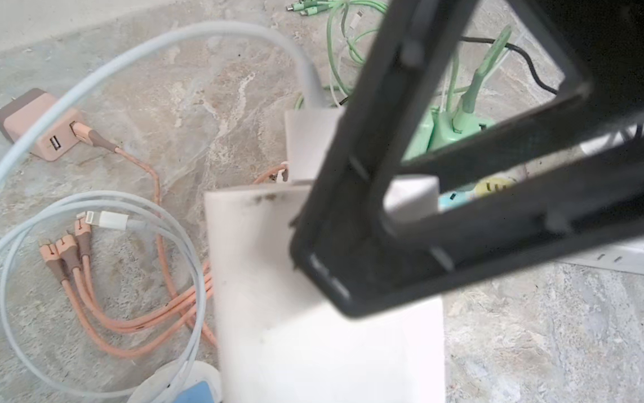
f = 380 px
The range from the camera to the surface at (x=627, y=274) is 29 cm.
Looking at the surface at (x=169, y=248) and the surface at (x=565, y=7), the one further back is the surface at (x=169, y=248).
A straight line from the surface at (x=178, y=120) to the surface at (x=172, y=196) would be 8 cm long.
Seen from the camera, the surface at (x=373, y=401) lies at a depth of 7 cm.
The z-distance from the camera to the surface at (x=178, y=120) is 34 cm.
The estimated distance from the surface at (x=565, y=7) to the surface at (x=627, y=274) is 29 cm.
